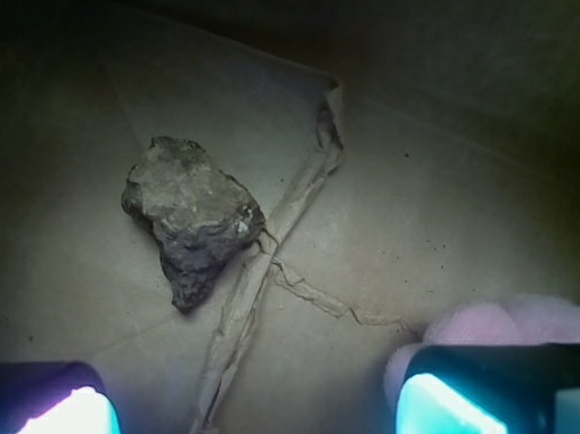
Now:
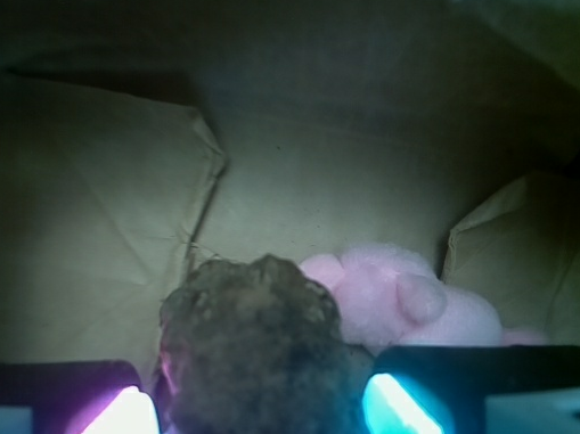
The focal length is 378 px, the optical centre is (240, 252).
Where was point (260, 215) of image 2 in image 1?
[370, 238]
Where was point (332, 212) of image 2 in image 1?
[462, 251]
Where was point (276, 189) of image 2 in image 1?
[396, 208]
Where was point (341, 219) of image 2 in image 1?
[472, 262]
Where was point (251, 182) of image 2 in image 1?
[365, 192]
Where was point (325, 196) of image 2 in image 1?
[456, 229]
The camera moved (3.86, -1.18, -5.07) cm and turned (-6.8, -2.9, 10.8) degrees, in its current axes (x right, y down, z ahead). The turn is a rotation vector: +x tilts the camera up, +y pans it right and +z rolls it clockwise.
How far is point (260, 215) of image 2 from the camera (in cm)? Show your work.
Same point in image 1: (370, 238)
Lens distortion: small
Corrected for the turn = (370, 238) rotated by (6.8, 2.9, -10.8) degrees = (384, 165)
Shift in x = 384 - 260 = 124 px
Pixels from centre = 384 - 240 = 144 px
Depth = (focal length · move right - pixels from centre · move ahead) / shift = (378 · 3.86 - 144 · (-5.07)) / 124 = (1459.08 - (-730.08)) / 124 = 2189.16 / 124 = 17.7 cm
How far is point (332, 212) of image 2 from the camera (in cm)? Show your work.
Same point in image 1: (462, 251)
Lens distortion: too large to triangulate
Depth ≈ 17.3 cm
